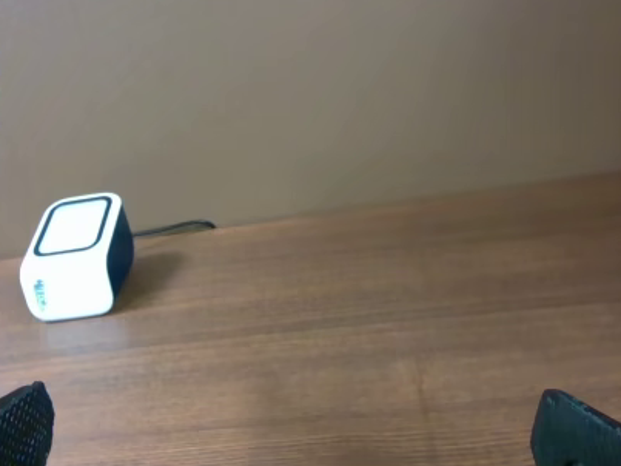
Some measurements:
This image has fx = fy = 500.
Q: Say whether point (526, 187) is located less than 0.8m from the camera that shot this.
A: Yep.
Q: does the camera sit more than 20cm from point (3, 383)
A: Yep.
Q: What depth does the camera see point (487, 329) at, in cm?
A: Approx. 39.0cm.
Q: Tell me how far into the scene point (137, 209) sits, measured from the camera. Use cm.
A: Approx. 62.8cm.
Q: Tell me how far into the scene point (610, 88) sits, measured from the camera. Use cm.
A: Approx. 57.2cm.
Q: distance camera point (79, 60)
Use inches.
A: Approx. 21.4in.
